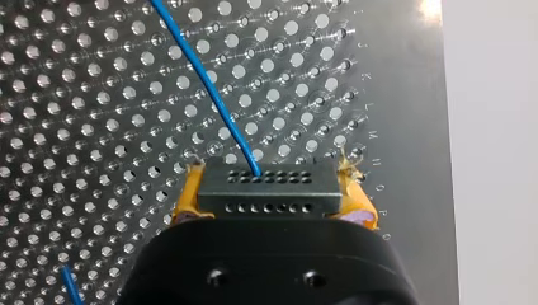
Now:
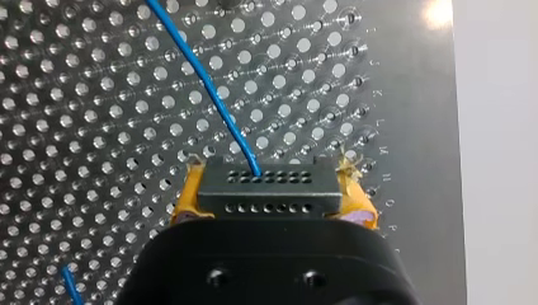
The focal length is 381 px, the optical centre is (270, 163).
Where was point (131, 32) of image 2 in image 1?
[117, 16]
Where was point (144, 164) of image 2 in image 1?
[132, 152]
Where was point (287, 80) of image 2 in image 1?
[275, 64]
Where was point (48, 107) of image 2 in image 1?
[35, 94]
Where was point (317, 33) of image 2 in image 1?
[305, 15]
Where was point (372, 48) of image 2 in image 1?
[360, 31]
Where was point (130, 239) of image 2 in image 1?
[120, 228]
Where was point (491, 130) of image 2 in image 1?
[481, 113]
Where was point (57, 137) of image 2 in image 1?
[45, 125]
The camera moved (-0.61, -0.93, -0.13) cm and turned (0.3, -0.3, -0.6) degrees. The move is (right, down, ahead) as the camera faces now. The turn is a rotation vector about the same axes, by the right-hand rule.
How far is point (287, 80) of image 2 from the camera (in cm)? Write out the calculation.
Same point in image 1: (275, 64)
Lens distortion: small
Corrected for the turn = (275, 64) rotated by (-0.3, 0.3, 0.6) degrees = (278, 66)
Disparity in y = 66 - 80 = -14 px
Pixels from centre = 66 - 163 = -97 px
Depth = (focal length * move down - pixels from centre * move ahead) / disparity = (381 * (-0.93) - (-97) * (-0.13)) / (-14) = (-354.33 - 12.61) / (-14) = -366.94 / (-14) = 26.2 cm
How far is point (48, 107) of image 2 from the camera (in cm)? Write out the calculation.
Same point in image 1: (35, 94)
Lens distortion: small
Corrected for the turn = (35, 94) rotated by (-0.3, 0.3, 0.6) degrees = (39, 94)
Disparity in y = 94 - 107 = -13 px
Pixels from centre = 94 - 163 = -69 px
Depth = (focal length * move down - pixels from centre * move ahead) / disparity = (381 * (-0.93) - (-69) * (-0.13)) / (-13) = (-354.33 - 8.97) / (-13) = -363.3 / (-13) = 27.9 cm
